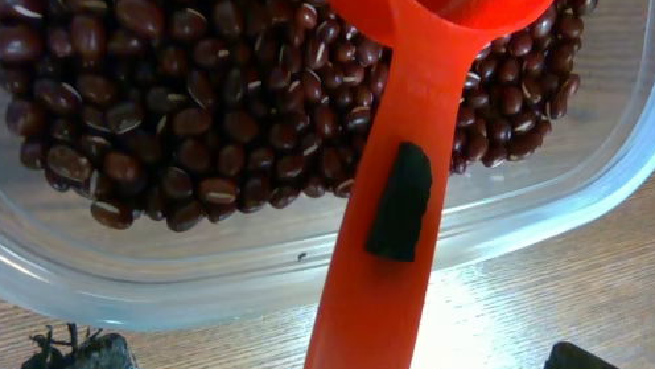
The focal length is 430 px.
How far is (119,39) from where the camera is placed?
82 millimetres

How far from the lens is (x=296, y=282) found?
0.081m

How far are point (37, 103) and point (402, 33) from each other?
0.066m

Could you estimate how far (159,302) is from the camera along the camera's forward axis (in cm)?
7.3

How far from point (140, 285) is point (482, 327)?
0.555 feet

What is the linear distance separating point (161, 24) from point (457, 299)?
0.527ft

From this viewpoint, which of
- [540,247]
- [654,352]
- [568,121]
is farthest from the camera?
[654,352]

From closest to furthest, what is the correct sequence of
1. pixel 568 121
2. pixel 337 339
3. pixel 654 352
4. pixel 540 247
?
pixel 337 339 → pixel 568 121 → pixel 540 247 → pixel 654 352

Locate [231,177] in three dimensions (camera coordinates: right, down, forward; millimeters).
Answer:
(-20, -1, 93)

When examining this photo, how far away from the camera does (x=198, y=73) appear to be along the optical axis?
0.087m

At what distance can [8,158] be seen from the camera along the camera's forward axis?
7.6cm

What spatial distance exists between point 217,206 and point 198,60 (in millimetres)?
30

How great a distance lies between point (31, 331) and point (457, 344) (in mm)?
168

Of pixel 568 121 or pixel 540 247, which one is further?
pixel 540 247

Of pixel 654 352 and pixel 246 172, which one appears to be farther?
pixel 654 352

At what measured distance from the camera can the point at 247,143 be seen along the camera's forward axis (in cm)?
9.4

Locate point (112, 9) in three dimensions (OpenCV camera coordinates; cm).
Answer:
(-3.9, -3.2, 8.1)

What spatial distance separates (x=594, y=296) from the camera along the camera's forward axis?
0.215m

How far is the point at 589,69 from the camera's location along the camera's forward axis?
115 mm

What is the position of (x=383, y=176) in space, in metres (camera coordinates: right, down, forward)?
(0.009, -0.001, 0.071)

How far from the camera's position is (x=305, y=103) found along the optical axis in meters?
0.101

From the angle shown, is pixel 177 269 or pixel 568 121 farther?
pixel 568 121

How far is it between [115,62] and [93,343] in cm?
5.5
